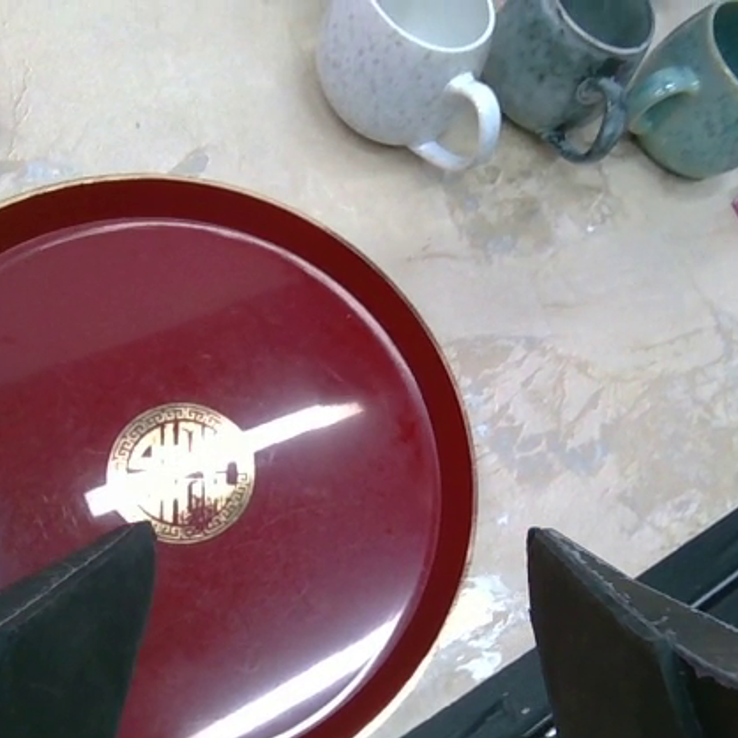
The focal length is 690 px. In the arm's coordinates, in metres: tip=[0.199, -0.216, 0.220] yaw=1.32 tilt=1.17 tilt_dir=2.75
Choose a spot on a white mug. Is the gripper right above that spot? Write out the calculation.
White mug: pixel (398, 60)
Spot straight below the gripper: (221, 599)
Error right in the image ≈ 0.062 m
Error up in the image ≈ 0.273 m
Image right, in the arm's axes = (cos(yaw), sin(yaw)) = (cos(1.32), sin(1.32)) = (0.248, 0.969)
Image up, in the arm's axes = (-sin(yaw), cos(yaw)) = (-0.969, 0.248)
Move = error right * image right + error up * image up = 0.062 * (0.248, 0.969) + 0.273 * (-0.969, 0.248) = (-0.249, 0.128) m
Target = tip + move = (0.199, -0.216) + (-0.249, 0.128) = (-0.050, -0.088) m
Distance to move = sqrt((-0.249)^2 + 0.128^2) = 0.280 m
Lined up (within 0.02 m)? 0.280 >= 0.02, so no
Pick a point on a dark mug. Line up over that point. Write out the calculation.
Dark mug: pixel (564, 60)
Spot straight below the gripper: (221, 599)
Error right in the image ≈ 0.171 m
Error up in the image ≈ 0.313 m
Image right, in the arm's axes = (cos(yaw), sin(yaw)) = (cos(1.32), sin(1.32)) = (0.248, 0.969)
Image up, in the arm's axes = (-sin(yaw), cos(yaw)) = (-0.969, 0.248)
Move = error right * image right + error up * image up = 0.171 * (0.248, 0.969) + 0.313 * (-0.969, 0.248) = (-0.261, 0.243) m
Target = tip + move = (0.199, -0.216) + (-0.261, 0.243) = (-0.062, 0.027) m
Distance to move = sqrt((-0.261)^2 + 0.243^2) = 0.357 m
Lined up before the move (within 0.02 m)? 0.357 >= 0.02, so no
